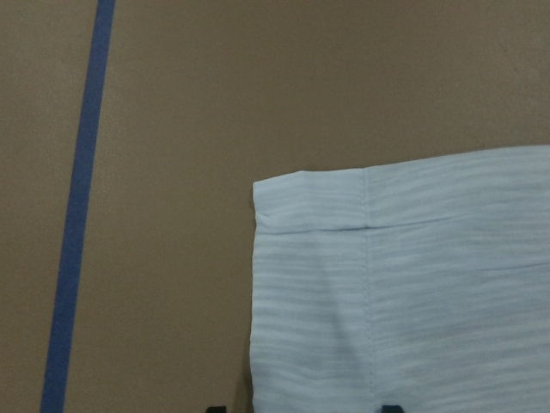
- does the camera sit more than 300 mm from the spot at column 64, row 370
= No.
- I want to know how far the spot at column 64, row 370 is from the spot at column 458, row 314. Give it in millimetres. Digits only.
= 162
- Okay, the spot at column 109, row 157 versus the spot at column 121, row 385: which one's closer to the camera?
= spot at column 121, row 385
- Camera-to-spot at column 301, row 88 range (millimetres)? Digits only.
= 193
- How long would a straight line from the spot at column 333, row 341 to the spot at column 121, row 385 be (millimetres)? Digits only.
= 88
